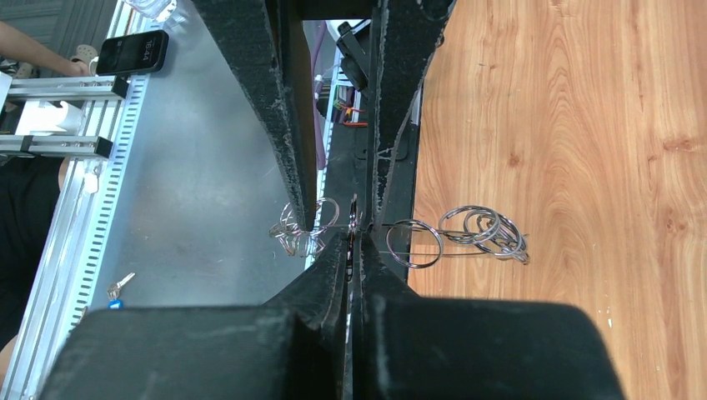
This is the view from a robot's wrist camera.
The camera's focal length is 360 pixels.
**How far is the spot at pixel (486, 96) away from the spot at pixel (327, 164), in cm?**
about 22.5 cm

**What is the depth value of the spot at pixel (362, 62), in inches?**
about 14.0 in

